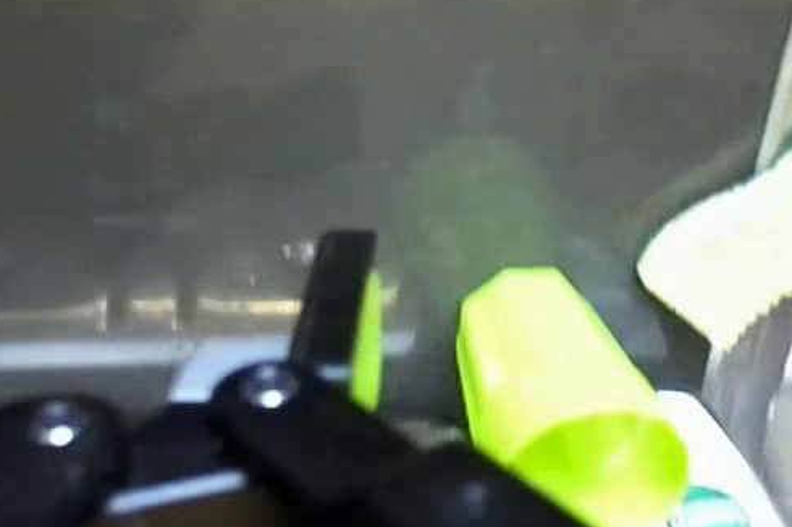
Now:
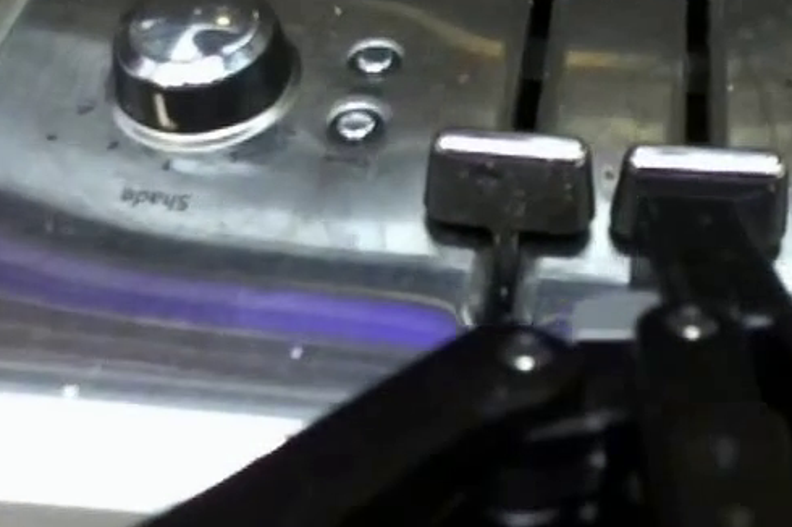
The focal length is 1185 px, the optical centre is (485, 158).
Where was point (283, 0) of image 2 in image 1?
out of view
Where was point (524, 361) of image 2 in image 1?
on the gripper
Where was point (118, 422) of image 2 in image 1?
out of view
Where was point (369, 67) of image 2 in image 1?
out of view
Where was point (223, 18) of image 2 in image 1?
out of view
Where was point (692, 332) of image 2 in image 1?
on the gripper
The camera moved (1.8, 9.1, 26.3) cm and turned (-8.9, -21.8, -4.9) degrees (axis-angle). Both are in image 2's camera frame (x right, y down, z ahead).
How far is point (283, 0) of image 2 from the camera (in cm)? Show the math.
Match in image 1: out of view, so can't triangulate
Depth: about 26.7 cm
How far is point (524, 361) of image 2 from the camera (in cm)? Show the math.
Match in image 1: it moves with the camera, so can't triangulate
Depth: about 11.8 cm
